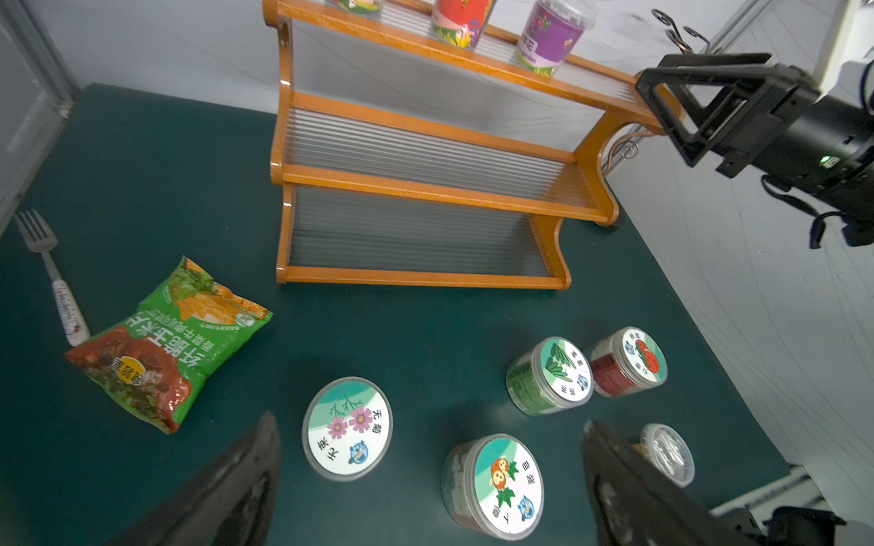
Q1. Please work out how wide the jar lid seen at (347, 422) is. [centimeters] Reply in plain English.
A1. About 8.1 cm, judging by the image.

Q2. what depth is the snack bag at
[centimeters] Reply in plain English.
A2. Estimated at 30.3 cm.

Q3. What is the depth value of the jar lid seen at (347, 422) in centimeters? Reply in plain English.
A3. The depth is 28.9 cm.

